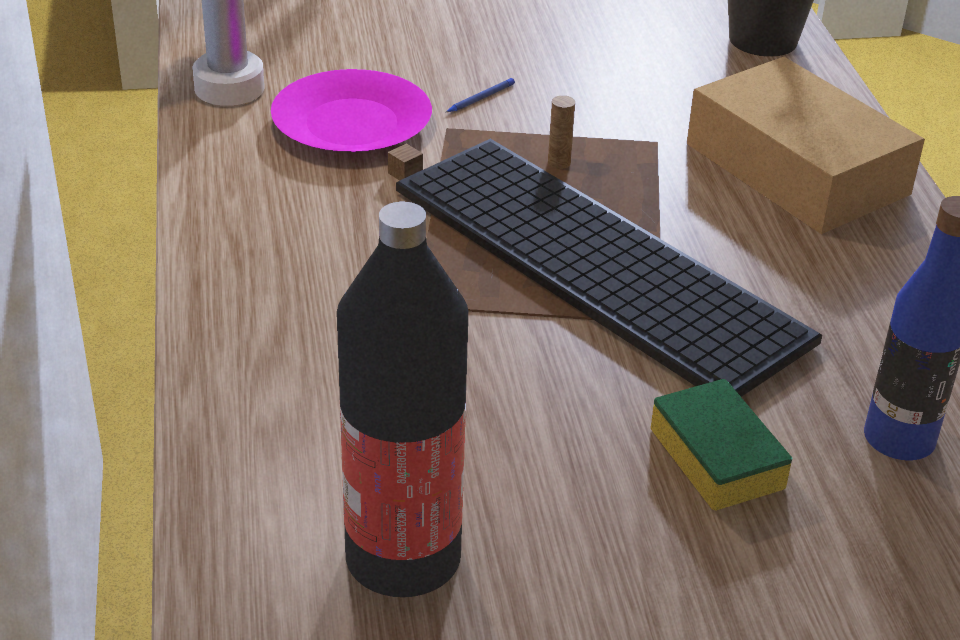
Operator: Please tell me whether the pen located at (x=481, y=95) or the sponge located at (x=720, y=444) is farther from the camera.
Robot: The pen.
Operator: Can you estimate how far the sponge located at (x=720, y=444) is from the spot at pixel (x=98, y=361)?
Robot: 1.8 metres.
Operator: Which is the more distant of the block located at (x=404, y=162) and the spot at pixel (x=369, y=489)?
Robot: The block located at (x=404, y=162).
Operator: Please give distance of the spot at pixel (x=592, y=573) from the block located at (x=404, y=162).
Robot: 0.6 metres.
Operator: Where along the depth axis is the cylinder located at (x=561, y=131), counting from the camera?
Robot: 1.6 metres.
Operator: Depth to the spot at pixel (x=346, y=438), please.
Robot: 1.1 metres.
